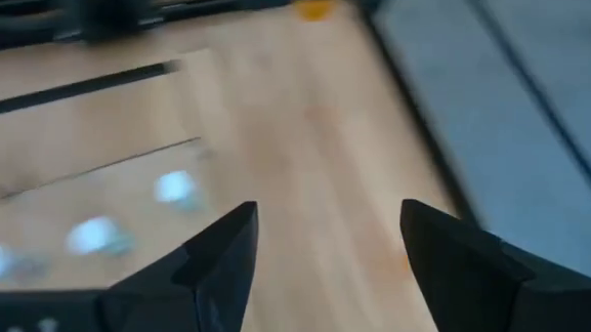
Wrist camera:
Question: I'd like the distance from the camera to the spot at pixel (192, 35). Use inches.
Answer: 19.4 inches

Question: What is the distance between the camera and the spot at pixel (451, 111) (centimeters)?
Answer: 151.3 centimeters

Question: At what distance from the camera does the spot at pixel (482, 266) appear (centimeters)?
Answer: 6.7 centimeters

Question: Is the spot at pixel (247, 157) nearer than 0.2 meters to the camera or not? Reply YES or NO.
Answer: NO

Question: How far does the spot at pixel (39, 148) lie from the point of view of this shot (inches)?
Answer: 16.2 inches

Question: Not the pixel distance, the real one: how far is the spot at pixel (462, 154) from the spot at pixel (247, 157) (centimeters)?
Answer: 128.1 centimeters

